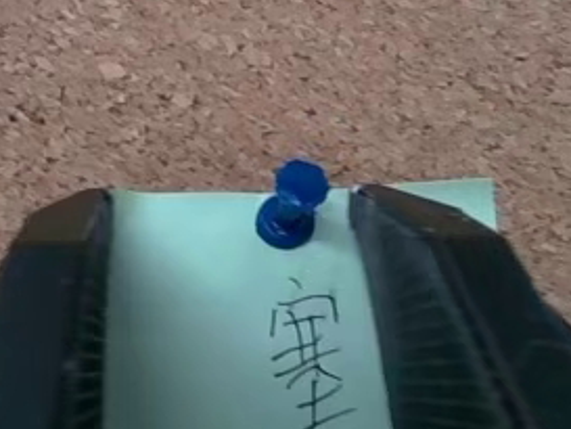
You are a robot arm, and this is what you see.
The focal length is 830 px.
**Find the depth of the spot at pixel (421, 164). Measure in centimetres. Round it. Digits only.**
12

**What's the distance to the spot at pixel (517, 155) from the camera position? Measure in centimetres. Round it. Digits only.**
12

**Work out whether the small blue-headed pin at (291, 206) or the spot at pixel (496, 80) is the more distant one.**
spot at pixel (496, 80)

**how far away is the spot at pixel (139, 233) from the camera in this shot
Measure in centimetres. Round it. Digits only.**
10

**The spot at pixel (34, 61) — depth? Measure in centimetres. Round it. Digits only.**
11

